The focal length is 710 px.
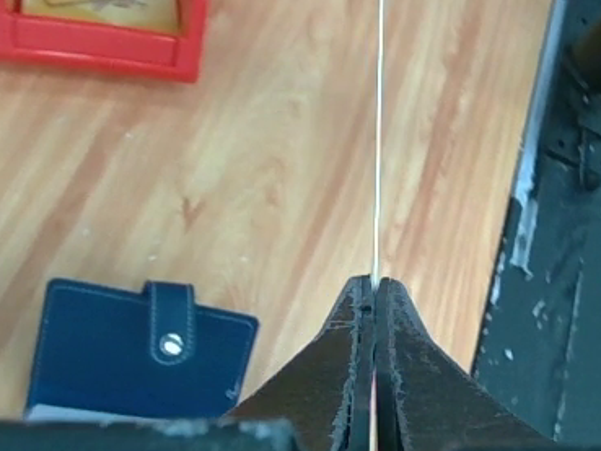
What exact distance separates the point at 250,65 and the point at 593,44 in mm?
273

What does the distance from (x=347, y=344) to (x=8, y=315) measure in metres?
0.33

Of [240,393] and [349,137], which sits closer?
[240,393]

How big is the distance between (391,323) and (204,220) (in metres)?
0.34

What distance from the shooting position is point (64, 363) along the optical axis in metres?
0.36

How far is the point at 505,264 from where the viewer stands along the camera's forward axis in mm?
484

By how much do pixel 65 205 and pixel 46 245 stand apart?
0.03m

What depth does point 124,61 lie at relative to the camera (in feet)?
1.43

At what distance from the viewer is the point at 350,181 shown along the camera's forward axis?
48.2cm

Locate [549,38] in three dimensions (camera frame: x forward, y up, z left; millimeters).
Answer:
(586, 162, -215)

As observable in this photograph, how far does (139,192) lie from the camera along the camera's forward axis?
1.443ft

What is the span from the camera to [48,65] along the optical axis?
458 millimetres

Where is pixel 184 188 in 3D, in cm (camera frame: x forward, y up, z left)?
(44.8, 2.3, 7.1)

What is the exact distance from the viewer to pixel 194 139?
0.46 meters

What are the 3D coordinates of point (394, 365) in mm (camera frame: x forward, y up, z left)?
(96, -19, -13)

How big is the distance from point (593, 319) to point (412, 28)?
0.26 meters

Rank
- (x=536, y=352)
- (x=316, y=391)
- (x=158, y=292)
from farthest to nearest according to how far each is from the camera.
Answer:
1. (x=536, y=352)
2. (x=158, y=292)
3. (x=316, y=391)

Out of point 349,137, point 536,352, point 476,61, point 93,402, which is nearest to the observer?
point 93,402

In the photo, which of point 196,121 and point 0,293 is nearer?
point 0,293

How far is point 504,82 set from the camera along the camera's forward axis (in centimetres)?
55.5

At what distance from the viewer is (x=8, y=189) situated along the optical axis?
1.380 ft

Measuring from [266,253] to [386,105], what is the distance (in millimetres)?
153
